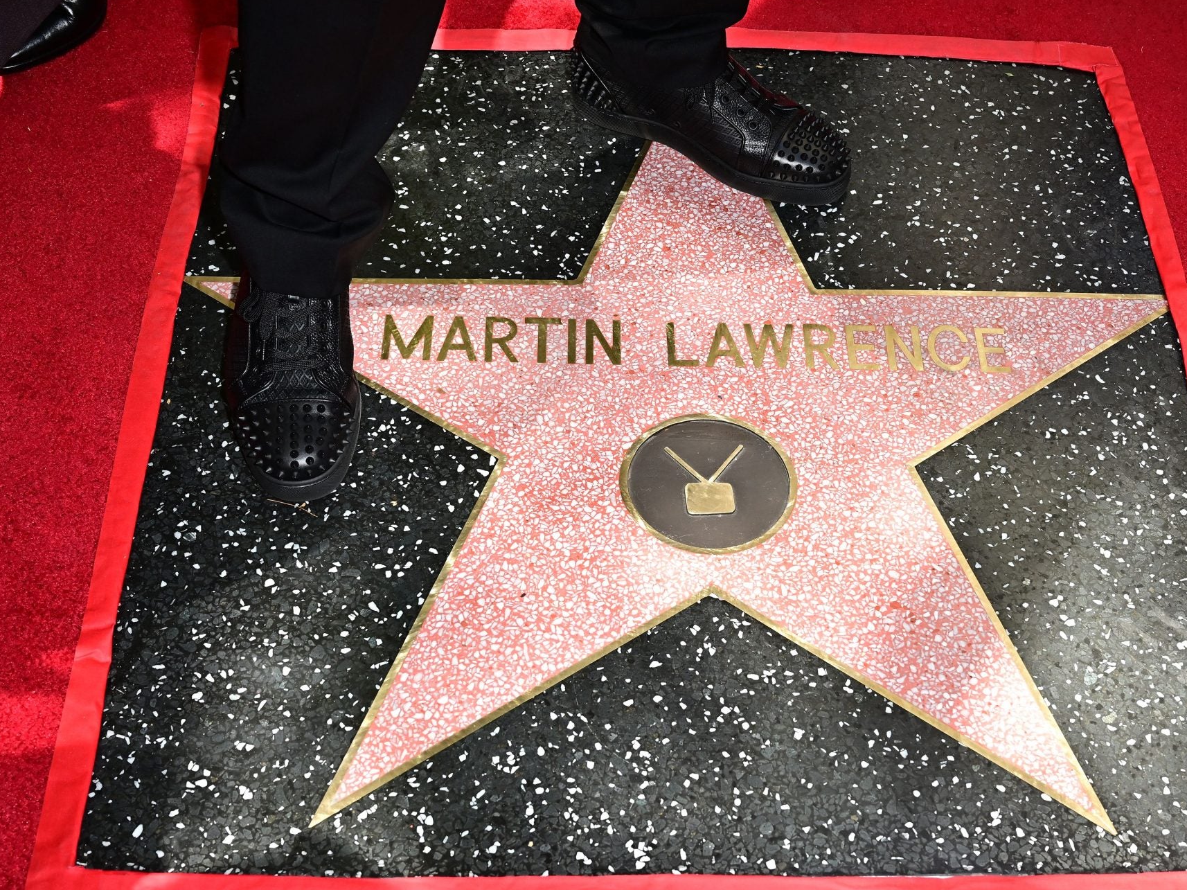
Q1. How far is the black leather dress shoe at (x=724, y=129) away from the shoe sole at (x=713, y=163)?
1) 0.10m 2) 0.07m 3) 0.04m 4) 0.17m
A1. 3

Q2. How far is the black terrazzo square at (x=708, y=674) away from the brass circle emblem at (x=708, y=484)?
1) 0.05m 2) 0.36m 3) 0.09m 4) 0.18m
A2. 4

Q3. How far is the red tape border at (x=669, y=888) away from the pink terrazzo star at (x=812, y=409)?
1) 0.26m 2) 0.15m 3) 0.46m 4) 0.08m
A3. 3

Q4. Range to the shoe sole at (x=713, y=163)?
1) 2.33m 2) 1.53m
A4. 2

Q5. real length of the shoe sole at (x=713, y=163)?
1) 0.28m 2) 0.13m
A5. 1

